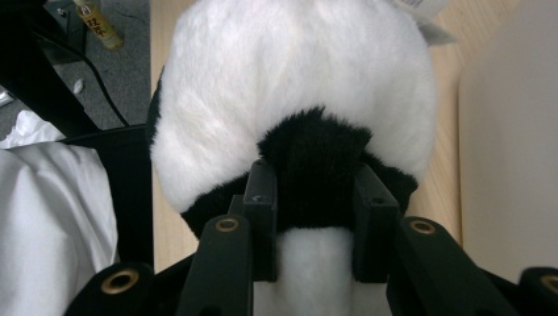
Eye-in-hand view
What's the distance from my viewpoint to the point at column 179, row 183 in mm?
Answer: 100 millimeters from the camera.
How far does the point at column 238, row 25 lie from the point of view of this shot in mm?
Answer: 87 millimeters, roughly.
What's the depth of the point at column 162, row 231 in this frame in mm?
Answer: Estimated at 206 millimeters.
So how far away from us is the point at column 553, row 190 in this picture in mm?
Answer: Close to 123 millimeters.
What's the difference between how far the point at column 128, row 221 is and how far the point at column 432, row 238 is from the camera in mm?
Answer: It's 261 millimeters deeper.
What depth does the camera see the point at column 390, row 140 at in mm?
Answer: The point at column 390, row 140 sits about 95 millimeters away.
